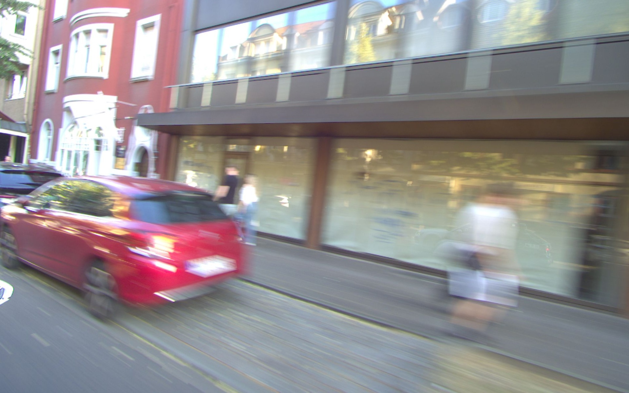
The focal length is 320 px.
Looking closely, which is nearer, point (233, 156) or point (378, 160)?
point (378, 160)

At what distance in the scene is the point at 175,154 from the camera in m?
11.2

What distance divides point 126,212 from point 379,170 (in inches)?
210

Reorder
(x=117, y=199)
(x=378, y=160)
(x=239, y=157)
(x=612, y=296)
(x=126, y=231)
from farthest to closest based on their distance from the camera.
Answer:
(x=239, y=157) > (x=378, y=160) > (x=612, y=296) > (x=117, y=199) > (x=126, y=231)

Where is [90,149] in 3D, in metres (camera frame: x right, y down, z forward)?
(-9.85, -2.35, 14.14)

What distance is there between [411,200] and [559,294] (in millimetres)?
3003

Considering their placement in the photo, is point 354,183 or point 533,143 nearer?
point 533,143

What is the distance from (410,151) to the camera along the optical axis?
7009mm

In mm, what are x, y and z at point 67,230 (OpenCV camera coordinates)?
(-2880, 284, 3751)

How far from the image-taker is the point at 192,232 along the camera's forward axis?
11.8 feet

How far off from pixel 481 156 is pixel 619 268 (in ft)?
9.06

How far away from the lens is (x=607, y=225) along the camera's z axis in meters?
5.94

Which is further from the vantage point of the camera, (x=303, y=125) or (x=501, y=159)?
(x=303, y=125)

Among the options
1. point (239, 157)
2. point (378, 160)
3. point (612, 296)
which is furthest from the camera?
point (239, 157)

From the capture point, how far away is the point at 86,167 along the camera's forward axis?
15.6 metres

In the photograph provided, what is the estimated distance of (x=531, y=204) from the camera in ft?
19.2

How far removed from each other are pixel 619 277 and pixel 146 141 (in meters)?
13.4

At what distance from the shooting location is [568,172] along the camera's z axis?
5.60 metres

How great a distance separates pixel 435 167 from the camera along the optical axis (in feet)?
22.1

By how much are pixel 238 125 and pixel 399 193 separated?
4222mm

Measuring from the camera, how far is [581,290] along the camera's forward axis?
6.66 meters

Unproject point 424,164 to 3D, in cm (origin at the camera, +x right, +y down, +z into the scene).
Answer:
(230, -84, 685)

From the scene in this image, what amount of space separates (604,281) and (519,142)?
2.89 meters
